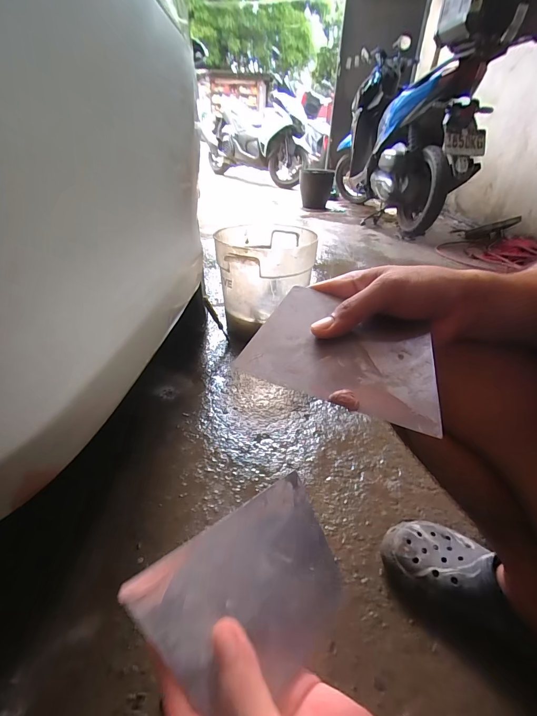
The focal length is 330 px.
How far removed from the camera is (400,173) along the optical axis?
179.8 cm

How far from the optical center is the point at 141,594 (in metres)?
0.19

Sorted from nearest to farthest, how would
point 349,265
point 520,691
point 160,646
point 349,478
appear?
1. point 160,646
2. point 520,691
3. point 349,478
4. point 349,265

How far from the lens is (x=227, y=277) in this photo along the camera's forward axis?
945 millimetres

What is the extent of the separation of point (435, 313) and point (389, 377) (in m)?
0.07

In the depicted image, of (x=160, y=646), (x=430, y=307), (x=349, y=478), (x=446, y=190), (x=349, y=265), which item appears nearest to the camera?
(x=160, y=646)

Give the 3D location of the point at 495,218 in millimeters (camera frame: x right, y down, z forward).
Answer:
(1454, -895, 2104)

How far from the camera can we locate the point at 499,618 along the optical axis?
0.42 meters

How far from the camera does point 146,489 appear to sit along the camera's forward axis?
24.06 inches

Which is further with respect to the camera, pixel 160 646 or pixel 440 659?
pixel 440 659

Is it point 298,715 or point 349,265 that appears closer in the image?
point 298,715

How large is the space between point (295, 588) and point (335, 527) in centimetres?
35.6

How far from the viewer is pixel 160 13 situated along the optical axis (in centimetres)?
42.3

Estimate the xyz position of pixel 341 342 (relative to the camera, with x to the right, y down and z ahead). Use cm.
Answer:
(5.6, -1.2, 25.3)

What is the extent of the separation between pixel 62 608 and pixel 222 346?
0.69 m

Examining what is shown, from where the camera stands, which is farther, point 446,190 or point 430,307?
point 446,190

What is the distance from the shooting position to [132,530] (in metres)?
0.54

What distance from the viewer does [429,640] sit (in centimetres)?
43.1

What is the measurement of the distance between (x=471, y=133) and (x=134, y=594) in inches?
80.65

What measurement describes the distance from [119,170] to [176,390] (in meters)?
0.51

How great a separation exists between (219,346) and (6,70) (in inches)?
28.69

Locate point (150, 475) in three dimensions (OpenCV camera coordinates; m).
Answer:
(-0.228, 0.226, 0.635)

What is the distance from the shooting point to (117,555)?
50.0cm
